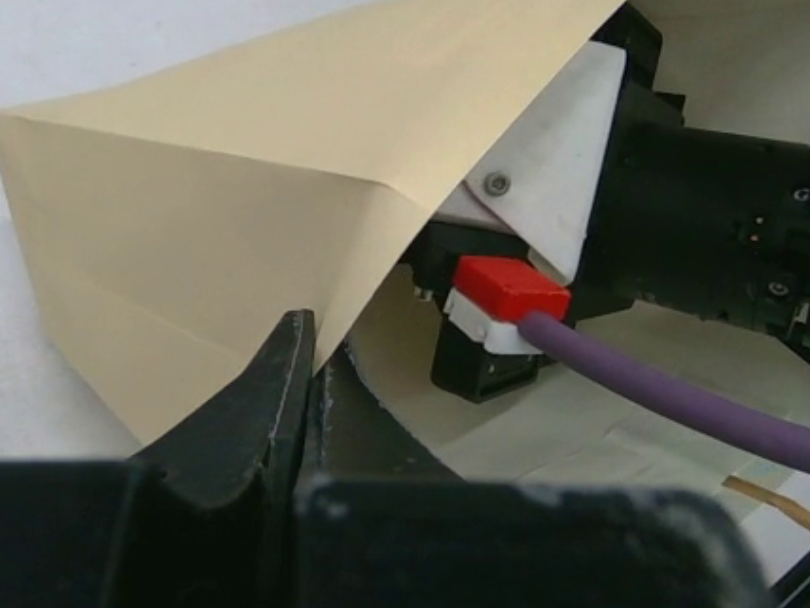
Query: Advance the TCP 4.5 centimetres along its approach direction: would it remain short of the paper bag @ [224, 192]? Yes or no?
Result: No.
Query: does the gripper's pointing line pass within 5 centimetres of the paper bag @ [224, 192]
Yes or no?
Result: Yes.
